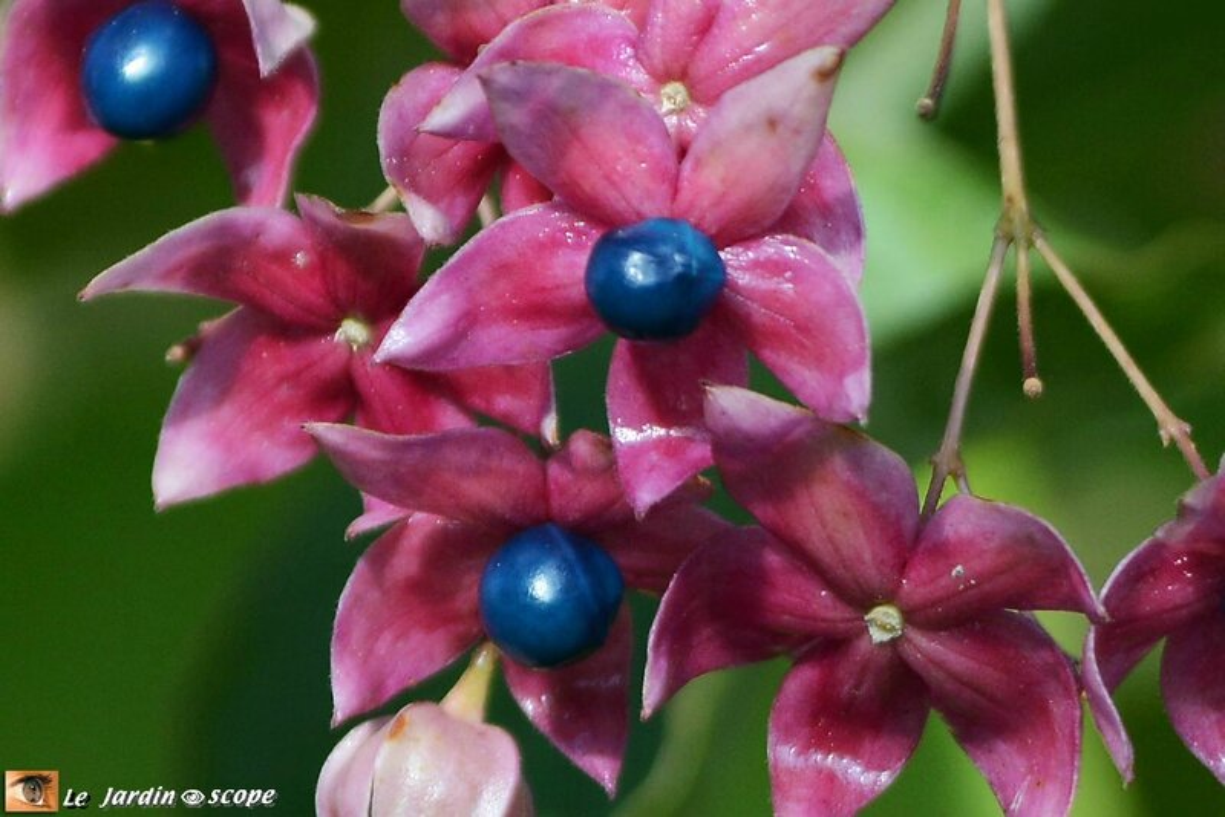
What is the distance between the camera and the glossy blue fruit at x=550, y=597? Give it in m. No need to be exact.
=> Somewhere near 0.13 m.
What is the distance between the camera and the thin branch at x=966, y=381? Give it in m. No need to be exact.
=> Somewhere near 0.13 m.
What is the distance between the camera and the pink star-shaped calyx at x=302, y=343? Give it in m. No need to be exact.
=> Somewhere near 0.14 m.
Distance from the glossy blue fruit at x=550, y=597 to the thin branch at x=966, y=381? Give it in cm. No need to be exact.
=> Close to 2 cm.
